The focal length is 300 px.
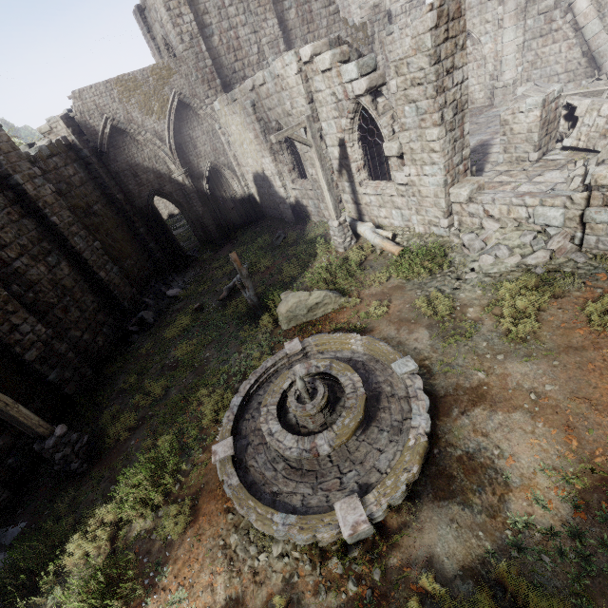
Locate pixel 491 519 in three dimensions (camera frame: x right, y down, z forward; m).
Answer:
(2.50, 2.86, 4.04)

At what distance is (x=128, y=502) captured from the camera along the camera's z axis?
20.6 feet

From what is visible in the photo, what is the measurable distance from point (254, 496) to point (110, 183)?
56.8ft

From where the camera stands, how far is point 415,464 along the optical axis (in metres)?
4.50

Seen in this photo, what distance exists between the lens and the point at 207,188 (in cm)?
1967

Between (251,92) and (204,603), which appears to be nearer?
(204,603)

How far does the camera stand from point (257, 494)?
5113 millimetres

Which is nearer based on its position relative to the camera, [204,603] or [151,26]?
[204,603]

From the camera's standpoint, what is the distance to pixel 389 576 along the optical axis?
3984 mm

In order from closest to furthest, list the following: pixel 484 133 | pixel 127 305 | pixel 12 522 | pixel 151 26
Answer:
pixel 12 522 < pixel 127 305 < pixel 484 133 < pixel 151 26

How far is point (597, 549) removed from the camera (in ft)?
11.4

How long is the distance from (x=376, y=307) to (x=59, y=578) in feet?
28.2

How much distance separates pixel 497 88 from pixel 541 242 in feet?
55.3

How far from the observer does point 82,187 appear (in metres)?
14.5

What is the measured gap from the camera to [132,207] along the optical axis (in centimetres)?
1728

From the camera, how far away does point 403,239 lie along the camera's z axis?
10.8 m

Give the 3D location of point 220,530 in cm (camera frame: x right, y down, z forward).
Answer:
(-143, 389, 521)

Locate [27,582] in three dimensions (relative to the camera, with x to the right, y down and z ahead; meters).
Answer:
(-5.05, 5.09, 5.55)

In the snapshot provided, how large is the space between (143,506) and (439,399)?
632cm

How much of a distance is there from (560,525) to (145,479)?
7110 millimetres

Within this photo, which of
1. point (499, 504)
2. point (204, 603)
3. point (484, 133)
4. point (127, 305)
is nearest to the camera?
point (499, 504)

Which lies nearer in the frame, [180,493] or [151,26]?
[180,493]

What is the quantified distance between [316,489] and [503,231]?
7776 millimetres
